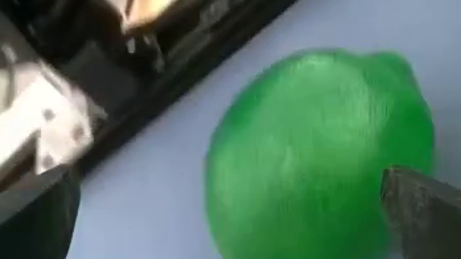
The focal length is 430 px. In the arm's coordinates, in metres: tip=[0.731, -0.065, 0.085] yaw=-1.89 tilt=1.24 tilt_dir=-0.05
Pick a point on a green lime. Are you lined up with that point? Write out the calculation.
Green lime: pixel (313, 184)
Where the gripper would land if lowered vertically: (275, 226)
Error right in the image: about 0.015 m
Error up in the image: about 0.007 m
Image right, in the arm's axes = (cos(yaw), sin(yaw)) = (cos(-1.89), sin(-1.89)) = (-0.314, -0.949)
Image up, in the arm's axes = (-sin(yaw), cos(yaw)) = (0.949, -0.314)
Move = error right * image right + error up * image up = 0.015 * (-0.314, -0.949) + 0.007 * (0.949, -0.314) = (0.002, -0.016) m
Target = tip + move = (0.731, -0.065) + (0.002, -0.016) = (0.733, -0.081) m
Distance to move = sqrt(0.002^2 + (-0.016)^2) = 0.016 m
Lined up (within 0.02 m)? 0.016 < 0.02, so yes
